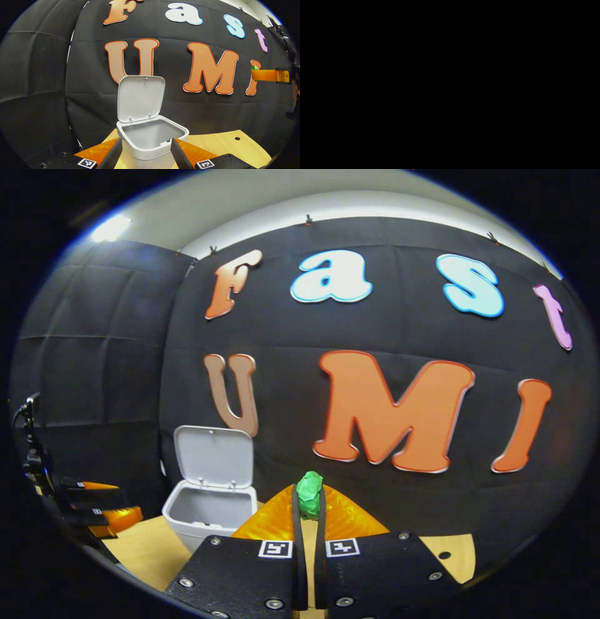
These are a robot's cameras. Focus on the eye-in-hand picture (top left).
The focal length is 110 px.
Input: How far away does the surface at column 81, row 57 sit from the point where this was shot? Give it in millimetres.
Output: 575 mm
Input: Distance from camera to the surface at column 161, row 101: does it exceed 890 mm?
Output: no
Input: Measure how far the surface at column 161, row 101 and the surface at column 81, row 57 are from each other. Give it in millimetres.
Output: 597 mm
